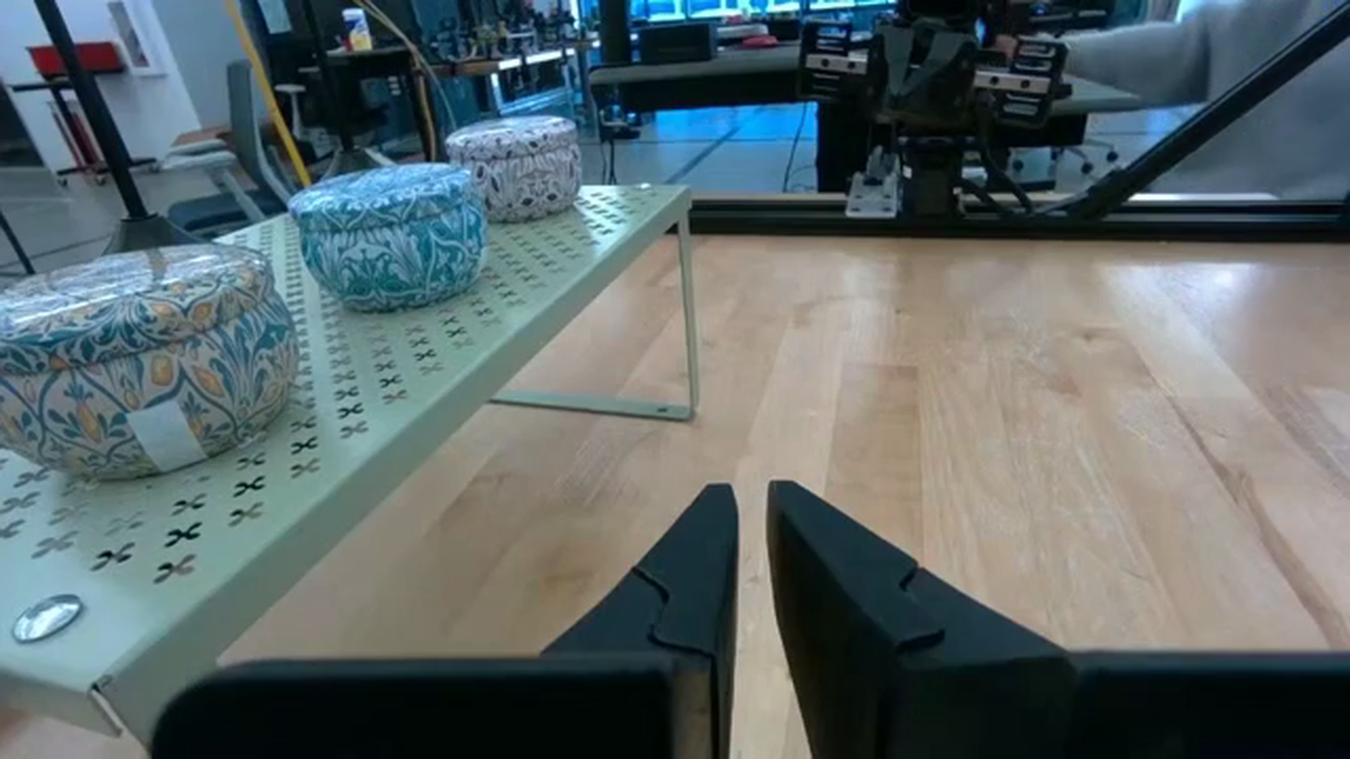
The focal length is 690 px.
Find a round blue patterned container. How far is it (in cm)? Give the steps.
Pixel: (391, 222)
Edge pixels: (301, 257), (485, 220)
Size in the image = sqrt((485 - 301)^2 + (257 - 220)^2) = 188 px
True size ≈ 6.0 cm
Depth = focal length * true size / size in the image = 690 * 6.0 / 188 = 22.0 cm
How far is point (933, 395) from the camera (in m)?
0.417
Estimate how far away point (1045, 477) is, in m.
0.340
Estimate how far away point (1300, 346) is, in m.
0.437
